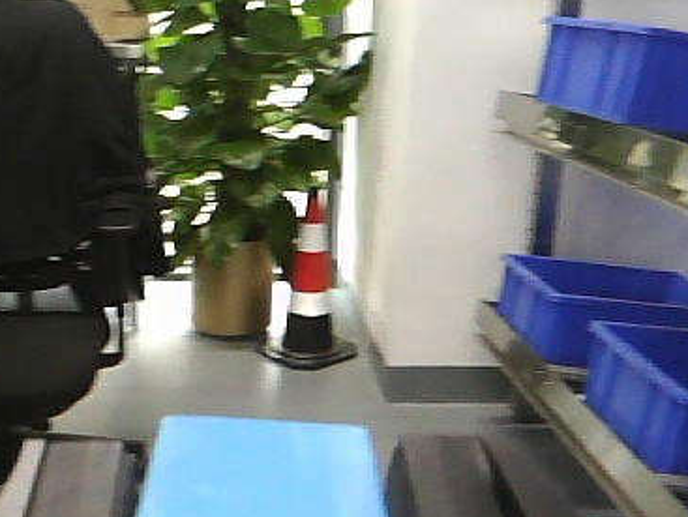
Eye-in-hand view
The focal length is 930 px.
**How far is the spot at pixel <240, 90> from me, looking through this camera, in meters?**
2.774 meters

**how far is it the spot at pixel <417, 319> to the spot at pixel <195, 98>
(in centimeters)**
87.4 centimeters

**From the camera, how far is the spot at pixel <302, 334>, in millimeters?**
2826 millimeters

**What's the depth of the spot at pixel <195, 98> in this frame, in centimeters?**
265.2 centimeters

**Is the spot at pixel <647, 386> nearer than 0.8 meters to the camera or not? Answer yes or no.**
No

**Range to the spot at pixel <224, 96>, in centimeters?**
273.9 centimeters

